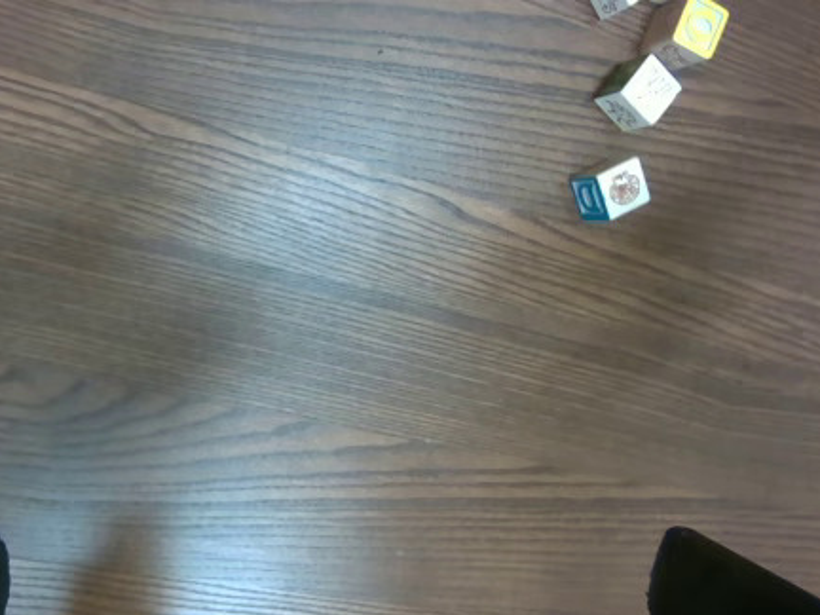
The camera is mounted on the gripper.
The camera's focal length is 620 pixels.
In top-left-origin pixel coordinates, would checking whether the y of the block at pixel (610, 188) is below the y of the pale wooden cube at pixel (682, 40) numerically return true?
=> No
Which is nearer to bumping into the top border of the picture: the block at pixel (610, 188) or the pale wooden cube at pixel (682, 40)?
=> The pale wooden cube
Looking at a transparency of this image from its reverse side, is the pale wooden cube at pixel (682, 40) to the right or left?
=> Left
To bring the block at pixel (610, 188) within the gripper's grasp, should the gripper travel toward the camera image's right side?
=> Yes
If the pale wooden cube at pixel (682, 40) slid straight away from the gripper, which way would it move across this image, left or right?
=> Right
